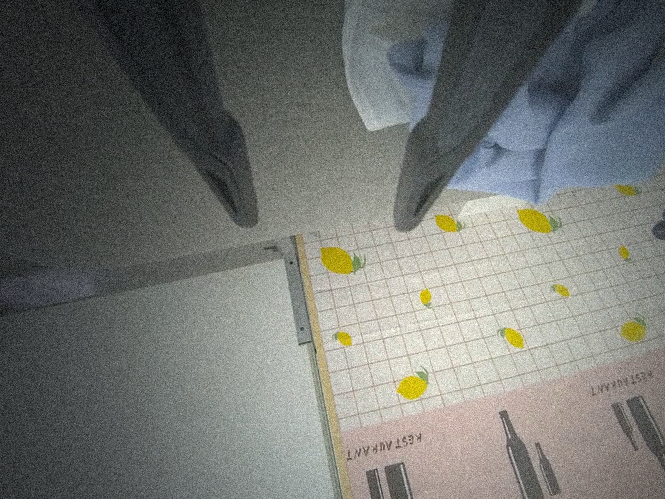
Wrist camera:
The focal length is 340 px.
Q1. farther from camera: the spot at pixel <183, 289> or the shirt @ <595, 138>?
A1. the spot at pixel <183, 289>

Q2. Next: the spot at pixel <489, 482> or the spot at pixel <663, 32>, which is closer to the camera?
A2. the spot at pixel <663, 32>

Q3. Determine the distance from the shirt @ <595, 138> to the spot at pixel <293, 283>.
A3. 90.9 cm

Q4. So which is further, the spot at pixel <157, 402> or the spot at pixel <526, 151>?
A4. the spot at pixel <157, 402>

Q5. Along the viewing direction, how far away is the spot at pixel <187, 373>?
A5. 99.1 cm

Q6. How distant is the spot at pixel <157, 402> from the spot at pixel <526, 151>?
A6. 107.7 cm

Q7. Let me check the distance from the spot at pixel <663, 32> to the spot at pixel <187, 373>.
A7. 112.0 cm

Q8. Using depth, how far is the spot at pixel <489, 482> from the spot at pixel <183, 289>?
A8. 97.5 cm

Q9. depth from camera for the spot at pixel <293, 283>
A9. 106.3 cm

